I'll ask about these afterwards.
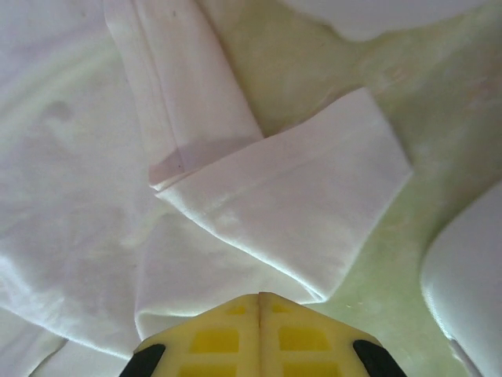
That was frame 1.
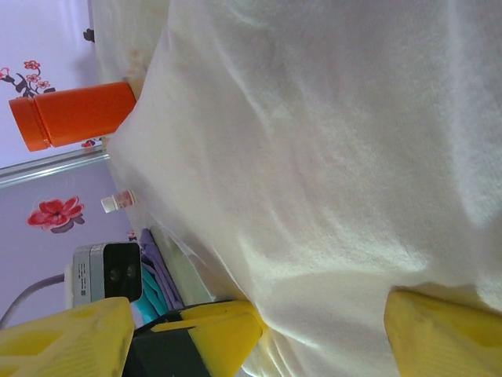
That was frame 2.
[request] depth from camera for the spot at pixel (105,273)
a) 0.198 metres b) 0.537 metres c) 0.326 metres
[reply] a
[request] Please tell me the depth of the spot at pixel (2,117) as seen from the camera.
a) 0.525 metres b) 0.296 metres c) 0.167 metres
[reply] a
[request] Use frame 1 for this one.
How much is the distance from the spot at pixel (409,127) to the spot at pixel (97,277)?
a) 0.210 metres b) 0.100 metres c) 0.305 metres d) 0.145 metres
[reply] a
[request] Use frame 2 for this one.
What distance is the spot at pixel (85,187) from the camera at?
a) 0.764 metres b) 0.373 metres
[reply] a
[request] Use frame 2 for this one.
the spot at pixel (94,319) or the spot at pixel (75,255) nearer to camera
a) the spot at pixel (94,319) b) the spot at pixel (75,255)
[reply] a
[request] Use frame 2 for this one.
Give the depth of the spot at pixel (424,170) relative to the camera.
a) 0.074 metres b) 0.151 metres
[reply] a
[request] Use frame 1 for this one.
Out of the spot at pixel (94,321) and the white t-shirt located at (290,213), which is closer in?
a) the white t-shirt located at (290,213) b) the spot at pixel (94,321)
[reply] a
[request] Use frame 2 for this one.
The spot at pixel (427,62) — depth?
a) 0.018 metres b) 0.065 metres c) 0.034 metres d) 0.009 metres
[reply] b
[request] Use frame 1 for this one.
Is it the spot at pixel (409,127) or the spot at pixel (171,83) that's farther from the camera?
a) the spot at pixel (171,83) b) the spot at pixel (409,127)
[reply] a
